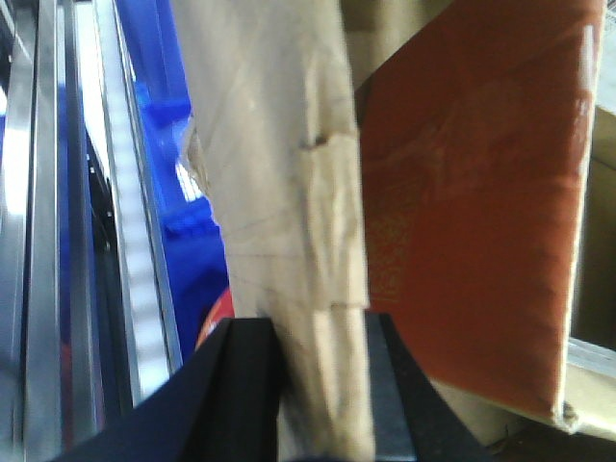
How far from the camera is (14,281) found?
1.225 ft

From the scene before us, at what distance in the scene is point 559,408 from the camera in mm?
135

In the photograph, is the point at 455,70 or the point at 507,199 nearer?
the point at 507,199

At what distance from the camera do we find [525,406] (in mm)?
141

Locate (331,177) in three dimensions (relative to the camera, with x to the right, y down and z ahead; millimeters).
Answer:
(5, -5, 72)

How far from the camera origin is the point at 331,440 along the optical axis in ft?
0.229

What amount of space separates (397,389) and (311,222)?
0.099 feet

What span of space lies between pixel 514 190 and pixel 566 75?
0.037m

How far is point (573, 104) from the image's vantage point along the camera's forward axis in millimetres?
141

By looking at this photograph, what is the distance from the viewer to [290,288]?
88mm

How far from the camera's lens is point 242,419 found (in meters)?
0.074

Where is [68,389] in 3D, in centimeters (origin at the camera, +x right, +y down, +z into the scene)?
(-16.4, 13.0, 34.6)

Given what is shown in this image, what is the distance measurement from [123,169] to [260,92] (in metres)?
0.441

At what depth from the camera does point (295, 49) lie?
0.253 feet

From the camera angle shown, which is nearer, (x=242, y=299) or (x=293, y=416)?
(x=293, y=416)

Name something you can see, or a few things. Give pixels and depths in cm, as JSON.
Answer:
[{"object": "orange-faced box", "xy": [473, 192], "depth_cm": 17.9}, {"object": "cardboard wall", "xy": [269, 144], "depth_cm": 9.4}]

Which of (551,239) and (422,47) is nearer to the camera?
(551,239)

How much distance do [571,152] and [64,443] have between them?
0.346 m
